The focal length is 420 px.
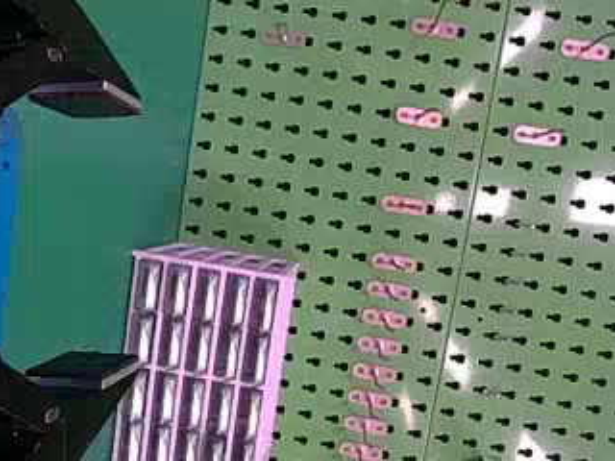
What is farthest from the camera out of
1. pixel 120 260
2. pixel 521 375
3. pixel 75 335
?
pixel 521 375

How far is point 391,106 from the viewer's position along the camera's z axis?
0.700 meters

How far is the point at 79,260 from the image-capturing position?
0.483m

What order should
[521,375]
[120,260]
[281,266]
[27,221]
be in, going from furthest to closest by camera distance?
[521,375] → [281,266] → [120,260] → [27,221]

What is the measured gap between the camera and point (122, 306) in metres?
0.593

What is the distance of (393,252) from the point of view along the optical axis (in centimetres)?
71.6

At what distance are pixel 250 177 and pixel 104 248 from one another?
0.921ft

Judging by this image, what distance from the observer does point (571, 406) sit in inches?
27.64

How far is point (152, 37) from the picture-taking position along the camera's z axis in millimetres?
558

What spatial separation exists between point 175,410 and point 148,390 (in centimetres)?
4.8

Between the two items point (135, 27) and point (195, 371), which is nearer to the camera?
point (135, 27)

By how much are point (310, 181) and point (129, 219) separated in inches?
11.68

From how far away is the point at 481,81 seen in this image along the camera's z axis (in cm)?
68.2

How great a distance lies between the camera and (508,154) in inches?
26.96

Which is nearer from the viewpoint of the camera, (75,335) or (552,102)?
(75,335)

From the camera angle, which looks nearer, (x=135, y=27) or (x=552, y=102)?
(x=135, y=27)

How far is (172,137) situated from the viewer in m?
0.662

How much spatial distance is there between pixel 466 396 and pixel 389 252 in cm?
29.1

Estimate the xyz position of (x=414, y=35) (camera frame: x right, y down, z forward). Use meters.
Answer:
(0.180, -0.328, 0.689)

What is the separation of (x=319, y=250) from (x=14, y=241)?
1.476 ft

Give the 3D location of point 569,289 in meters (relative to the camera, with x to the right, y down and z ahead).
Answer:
(0.450, 0.100, 0.688)

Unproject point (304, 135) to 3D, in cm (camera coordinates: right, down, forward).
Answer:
(-0.4, -16.4, 71.9)

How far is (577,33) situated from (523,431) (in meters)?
0.684
